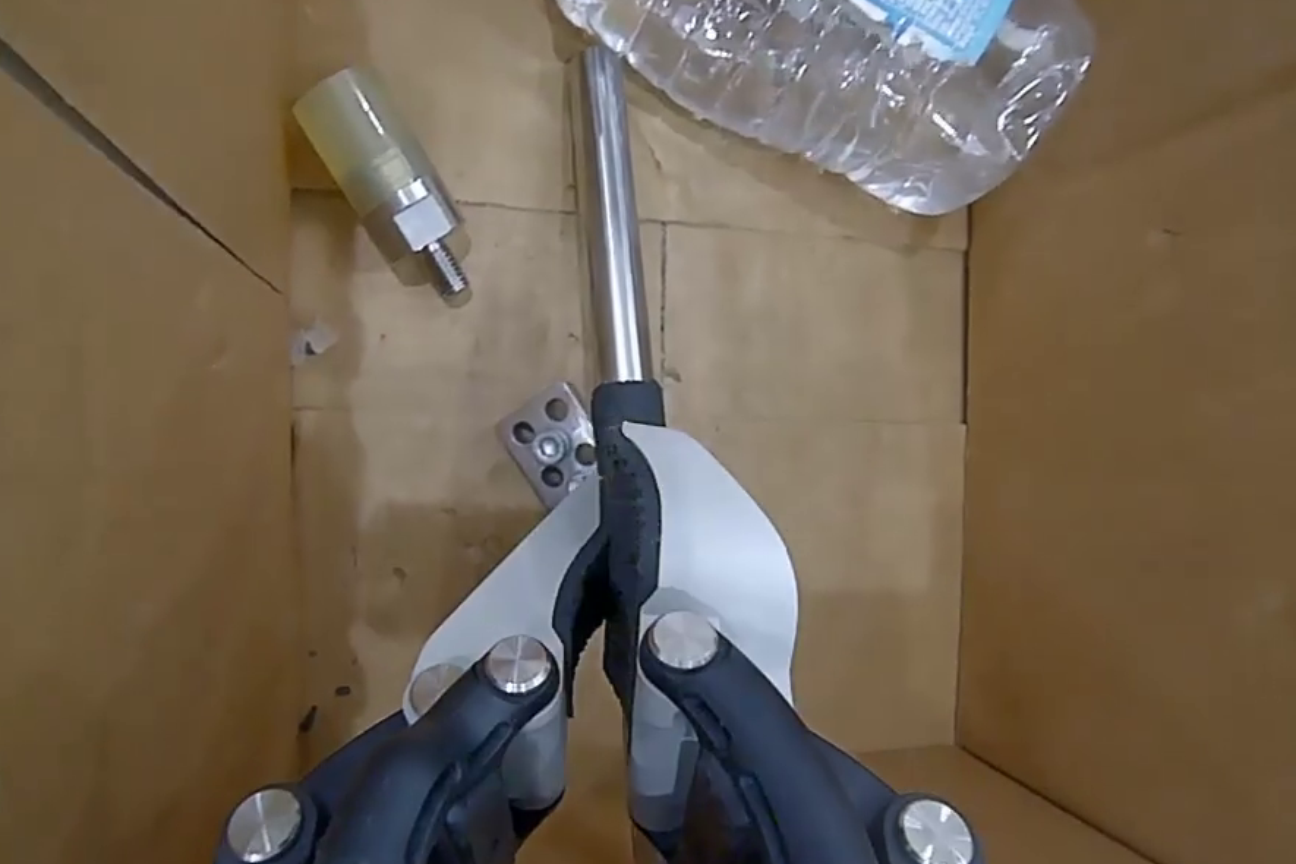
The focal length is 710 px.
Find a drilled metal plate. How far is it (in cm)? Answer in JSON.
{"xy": [542, 441], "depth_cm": 20.2}
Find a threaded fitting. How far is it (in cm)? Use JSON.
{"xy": [377, 151], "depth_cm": 18.1}
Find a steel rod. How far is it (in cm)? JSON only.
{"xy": [617, 213], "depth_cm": 19.3}
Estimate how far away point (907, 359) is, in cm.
23.6
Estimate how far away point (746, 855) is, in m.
0.071
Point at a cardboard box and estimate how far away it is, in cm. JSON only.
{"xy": [1197, 447], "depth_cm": 16.0}
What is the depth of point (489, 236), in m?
0.207
